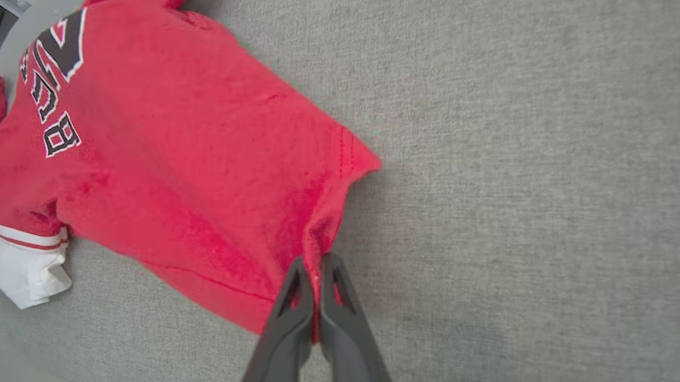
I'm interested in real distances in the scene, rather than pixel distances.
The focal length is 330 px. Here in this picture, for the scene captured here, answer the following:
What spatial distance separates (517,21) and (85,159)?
24.8 cm

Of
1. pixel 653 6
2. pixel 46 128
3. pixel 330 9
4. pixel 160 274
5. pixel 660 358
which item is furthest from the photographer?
pixel 46 128

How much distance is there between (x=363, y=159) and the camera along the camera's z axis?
0.14m

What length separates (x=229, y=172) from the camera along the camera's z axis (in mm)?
145

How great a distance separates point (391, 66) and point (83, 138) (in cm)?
19.0

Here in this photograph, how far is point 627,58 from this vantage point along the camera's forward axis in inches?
5.21

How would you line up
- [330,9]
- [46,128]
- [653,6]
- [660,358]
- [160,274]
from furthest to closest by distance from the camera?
[46,128] → [330,9] → [160,274] → [653,6] → [660,358]

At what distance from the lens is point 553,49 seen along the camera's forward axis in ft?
0.47

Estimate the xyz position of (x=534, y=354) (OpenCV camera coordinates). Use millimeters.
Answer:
(67, 56, 113)

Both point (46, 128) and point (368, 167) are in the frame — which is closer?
point (368, 167)

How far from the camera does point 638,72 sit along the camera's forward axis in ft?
0.42

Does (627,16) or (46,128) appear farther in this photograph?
(46,128)

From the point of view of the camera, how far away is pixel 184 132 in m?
0.15

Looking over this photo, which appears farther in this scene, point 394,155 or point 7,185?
point 7,185

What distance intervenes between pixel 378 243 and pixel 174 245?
10.8 cm

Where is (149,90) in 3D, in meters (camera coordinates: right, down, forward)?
(-0.090, -0.048, 0.155)

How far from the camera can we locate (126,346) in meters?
0.18

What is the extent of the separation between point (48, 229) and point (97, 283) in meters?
0.06

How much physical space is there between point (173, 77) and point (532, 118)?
155 millimetres

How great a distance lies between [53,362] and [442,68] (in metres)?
0.31

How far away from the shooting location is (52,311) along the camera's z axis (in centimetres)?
21.6

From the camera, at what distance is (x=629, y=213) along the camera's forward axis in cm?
11.6

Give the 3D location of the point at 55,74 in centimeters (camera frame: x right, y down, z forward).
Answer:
(-16.8, -7.0, 18.7)
